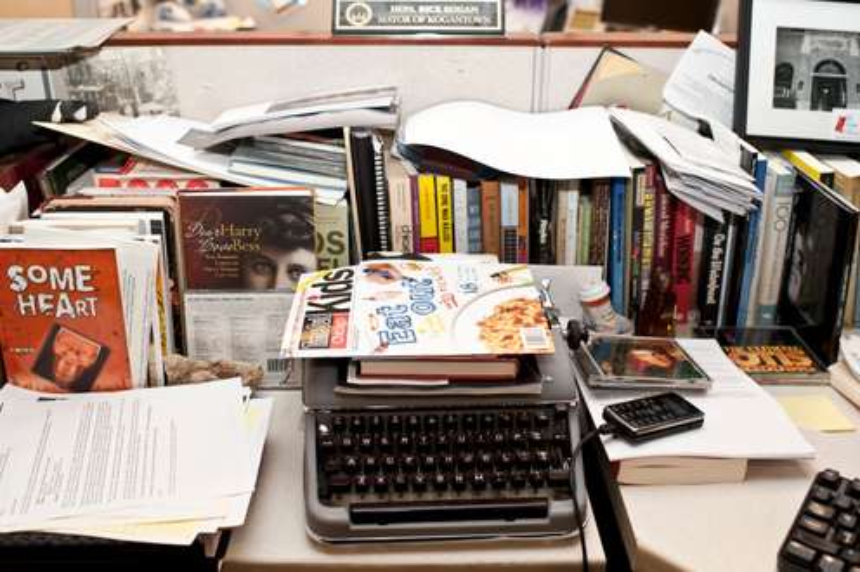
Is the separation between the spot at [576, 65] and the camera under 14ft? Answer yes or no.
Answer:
yes
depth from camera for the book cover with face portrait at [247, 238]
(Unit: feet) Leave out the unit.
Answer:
5.1
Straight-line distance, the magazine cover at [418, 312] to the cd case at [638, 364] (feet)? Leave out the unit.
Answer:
0.9
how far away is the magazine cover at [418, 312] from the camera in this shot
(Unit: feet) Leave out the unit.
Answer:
4.7
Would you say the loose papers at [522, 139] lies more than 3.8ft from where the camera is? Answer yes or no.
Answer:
yes
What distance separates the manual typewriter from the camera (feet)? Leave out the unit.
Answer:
4.5
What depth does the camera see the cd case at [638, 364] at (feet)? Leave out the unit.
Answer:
5.0
